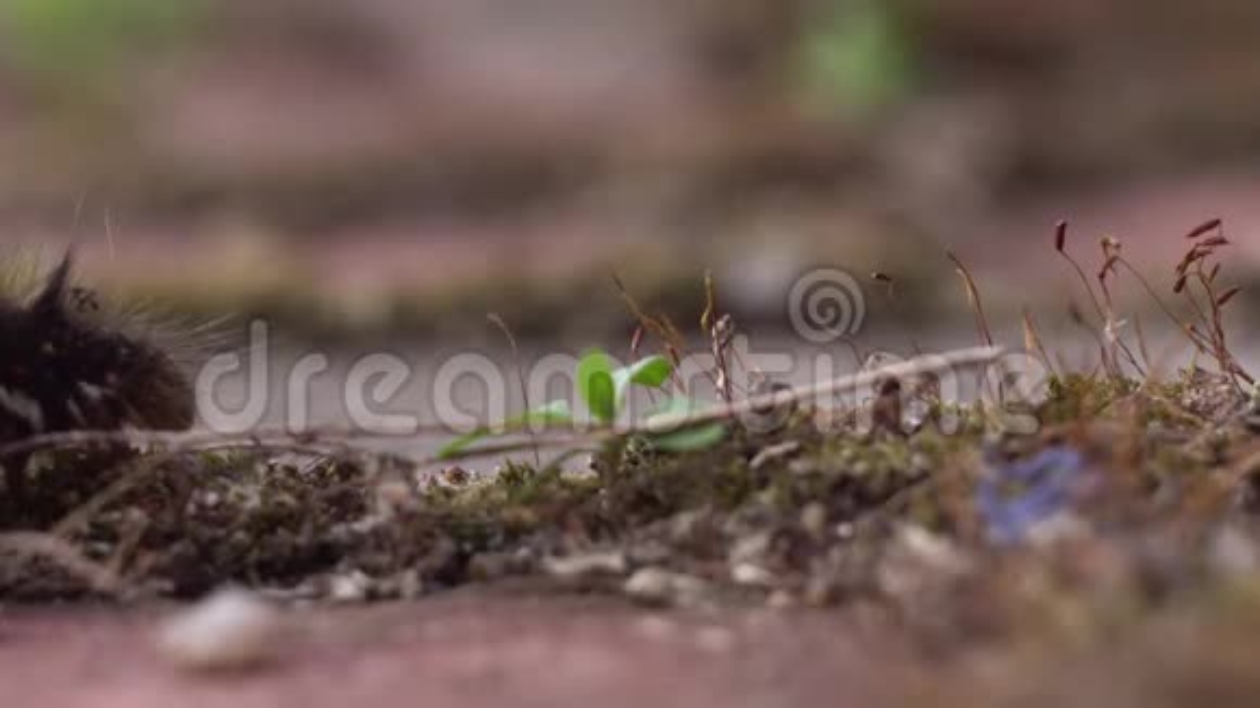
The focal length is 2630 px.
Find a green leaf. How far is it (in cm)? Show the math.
Pixel: (511, 426)
Edges: (437, 452), (570, 409)
Size in pixels = sqrt((570 - 437)**2 + (452 - 409)**2) = 140 px
Actual size ~ 1.0 cm
Depth = focal length * actual size / size in pixels = 2630 * 1.0 / 140 = 18.8 cm
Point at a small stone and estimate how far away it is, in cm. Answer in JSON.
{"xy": [222, 633], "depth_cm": 16.2}
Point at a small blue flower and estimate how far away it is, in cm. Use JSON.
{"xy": [1030, 494], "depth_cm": 16.5}
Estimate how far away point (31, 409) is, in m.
0.190
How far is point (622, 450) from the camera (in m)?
0.192
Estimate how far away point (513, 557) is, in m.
0.183
